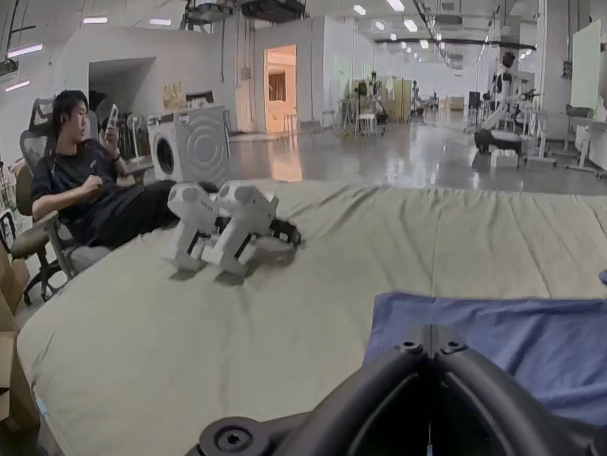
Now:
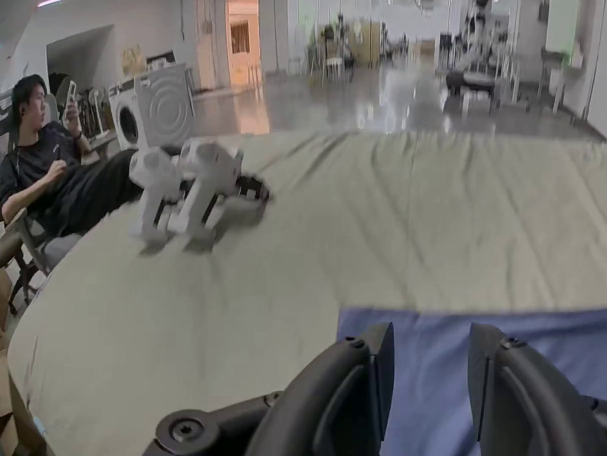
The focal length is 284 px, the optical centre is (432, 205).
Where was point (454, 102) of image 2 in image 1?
[482, 159]
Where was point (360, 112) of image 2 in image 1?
[390, 166]
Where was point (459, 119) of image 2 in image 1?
[487, 176]
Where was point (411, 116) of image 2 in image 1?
[440, 172]
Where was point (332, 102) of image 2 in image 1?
[364, 155]
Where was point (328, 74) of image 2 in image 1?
[361, 128]
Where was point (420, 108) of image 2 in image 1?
[449, 165]
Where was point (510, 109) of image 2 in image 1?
[537, 165]
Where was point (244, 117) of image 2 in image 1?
[278, 162]
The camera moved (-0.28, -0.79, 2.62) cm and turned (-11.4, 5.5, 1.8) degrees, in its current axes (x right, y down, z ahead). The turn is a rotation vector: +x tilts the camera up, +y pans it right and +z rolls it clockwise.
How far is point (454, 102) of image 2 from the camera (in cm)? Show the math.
Same point in image 1: (482, 159)
Lens distortion: small
With the camera's turn undone = (482, 159) rotated by (11.4, -5.5, -1.8) degrees = (454, 98)
Shift in y = 98 - 102 = -4 px, too small to triangulate
Estimated depth ~ 370.1 cm
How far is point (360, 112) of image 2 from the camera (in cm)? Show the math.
Same point in image 1: (390, 166)
Lens distortion: small
With the camera's turn undone = (390, 166) rotated by (11.4, -5.5, -1.8) degrees = (357, 106)
Shift in y = 106 - 112 = -6 px, too small to triangulate
Estimated depth ~ 334.2 cm
